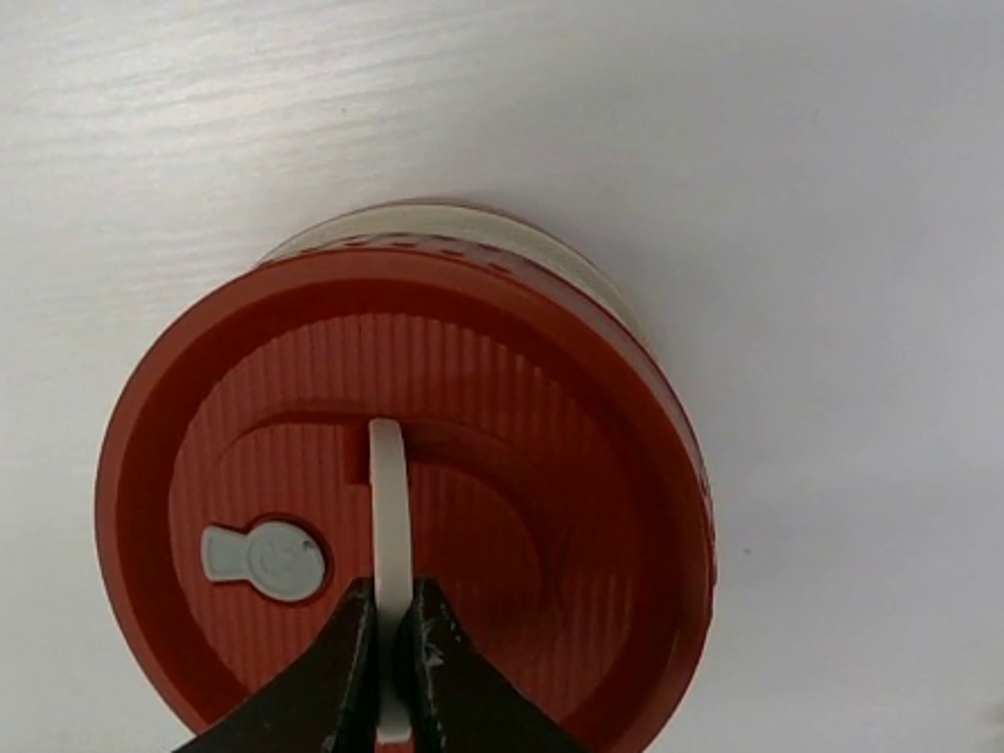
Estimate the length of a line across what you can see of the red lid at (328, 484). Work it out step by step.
True span ≈ 10.7 cm
Edge pixels: (99, 465), (708, 516)
Span in the image = sqrt((708 - 99)^2 + (516 - 465)^2) = 611 px
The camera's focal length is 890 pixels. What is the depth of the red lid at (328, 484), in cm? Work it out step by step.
Distance from the camera = focal length * true span / span in the image = 890 * 10.7 / 611 = 15.6 cm
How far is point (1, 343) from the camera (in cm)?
24.3
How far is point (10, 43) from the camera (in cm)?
21.4
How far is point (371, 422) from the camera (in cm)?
14.8
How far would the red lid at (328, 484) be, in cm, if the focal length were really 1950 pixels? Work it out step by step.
Distance from the camera = focal length * true span / span in the image = 1950 * 10.7 / 611 = 34.1 cm
